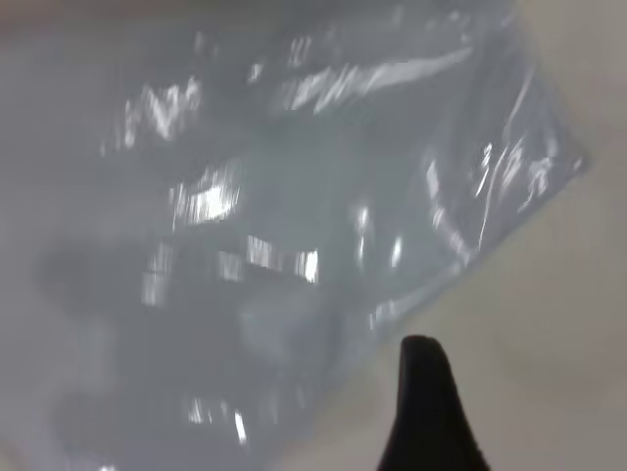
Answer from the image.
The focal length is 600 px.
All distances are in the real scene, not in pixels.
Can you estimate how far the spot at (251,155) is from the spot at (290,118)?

2.8 cm.

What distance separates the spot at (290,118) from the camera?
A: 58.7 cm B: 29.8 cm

B

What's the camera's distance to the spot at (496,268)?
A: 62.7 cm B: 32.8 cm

B

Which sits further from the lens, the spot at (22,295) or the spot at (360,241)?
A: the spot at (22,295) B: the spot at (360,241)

B

